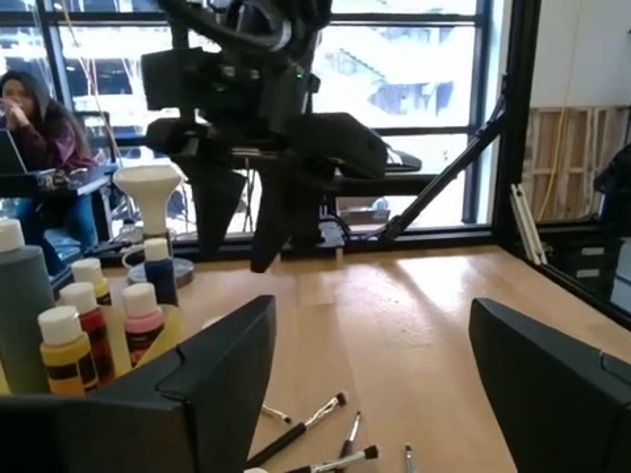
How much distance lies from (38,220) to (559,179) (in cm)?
368.3

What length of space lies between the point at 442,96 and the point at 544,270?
312.1 cm

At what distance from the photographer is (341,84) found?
3.381 metres

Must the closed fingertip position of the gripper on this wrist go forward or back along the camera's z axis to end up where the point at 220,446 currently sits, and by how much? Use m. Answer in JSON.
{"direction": "back", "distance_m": 0.038}

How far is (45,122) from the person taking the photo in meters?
2.268

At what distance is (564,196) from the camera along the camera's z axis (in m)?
3.459

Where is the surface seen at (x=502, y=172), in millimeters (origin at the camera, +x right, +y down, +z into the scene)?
(332, -113, 738)

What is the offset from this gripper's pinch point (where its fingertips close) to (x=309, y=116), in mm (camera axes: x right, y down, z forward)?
(-18, -91, 144)

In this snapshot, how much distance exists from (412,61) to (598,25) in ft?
4.487

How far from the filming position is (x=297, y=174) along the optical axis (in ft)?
0.888

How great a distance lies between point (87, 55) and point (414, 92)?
2.393m

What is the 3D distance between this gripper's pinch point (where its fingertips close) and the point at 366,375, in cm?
32.9

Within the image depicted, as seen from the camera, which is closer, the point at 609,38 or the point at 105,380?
the point at 105,380

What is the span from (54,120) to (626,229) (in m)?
2.540

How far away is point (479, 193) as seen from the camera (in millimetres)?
3494

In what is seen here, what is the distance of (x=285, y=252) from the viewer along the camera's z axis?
2.444 feet

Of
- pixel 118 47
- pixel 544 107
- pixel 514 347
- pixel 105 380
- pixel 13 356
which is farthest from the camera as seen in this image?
pixel 544 107

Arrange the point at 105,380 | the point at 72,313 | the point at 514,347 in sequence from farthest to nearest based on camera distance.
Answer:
the point at 105,380, the point at 72,313, the point at 514,347

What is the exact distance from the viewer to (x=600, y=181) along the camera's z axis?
810 mm

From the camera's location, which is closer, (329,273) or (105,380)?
(105,380)

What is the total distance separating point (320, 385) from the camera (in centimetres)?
40.4

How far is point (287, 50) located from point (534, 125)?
353.8 centimetres

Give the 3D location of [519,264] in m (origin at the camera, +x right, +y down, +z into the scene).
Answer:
(0.337, 0.047, 0.684)

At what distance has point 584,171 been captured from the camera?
3398 millimetres

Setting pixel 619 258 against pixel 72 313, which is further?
pixel 619 258

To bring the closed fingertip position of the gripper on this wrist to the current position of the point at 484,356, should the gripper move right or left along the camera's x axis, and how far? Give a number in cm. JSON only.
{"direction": "right", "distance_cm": 2.4}

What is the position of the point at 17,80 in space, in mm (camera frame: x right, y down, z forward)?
(-1515, -794, 2217)
